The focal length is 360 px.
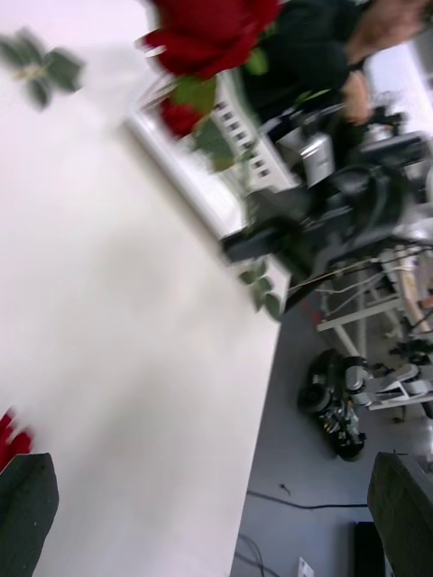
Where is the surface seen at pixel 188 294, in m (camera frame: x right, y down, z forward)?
(-0.040, 0.009, 0.559)

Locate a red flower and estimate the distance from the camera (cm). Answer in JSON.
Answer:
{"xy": [179, 118], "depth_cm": 62.7}

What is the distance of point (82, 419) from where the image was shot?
35.3cm

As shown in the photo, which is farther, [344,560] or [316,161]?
[344,560]

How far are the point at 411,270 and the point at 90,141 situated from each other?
3.064 metres

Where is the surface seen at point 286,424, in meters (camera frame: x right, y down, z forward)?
(0.414, 0.782, 2.032)

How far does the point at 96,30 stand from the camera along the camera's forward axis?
2.040 feet

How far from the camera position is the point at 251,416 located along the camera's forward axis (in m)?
0.575

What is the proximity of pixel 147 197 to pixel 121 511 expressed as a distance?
0.427 meters

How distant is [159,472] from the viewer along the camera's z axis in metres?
0.400

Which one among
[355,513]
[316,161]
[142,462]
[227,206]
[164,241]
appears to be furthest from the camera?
[355,513]

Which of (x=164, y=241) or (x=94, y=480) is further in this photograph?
(x=164, y=241)

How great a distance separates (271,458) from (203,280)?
5.056 feet

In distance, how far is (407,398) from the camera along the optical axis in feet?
7.117

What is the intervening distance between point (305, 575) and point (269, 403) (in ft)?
2.668

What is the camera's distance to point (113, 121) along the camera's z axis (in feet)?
1.858

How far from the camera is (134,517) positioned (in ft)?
1.176

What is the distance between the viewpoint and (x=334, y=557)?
75.59 inches
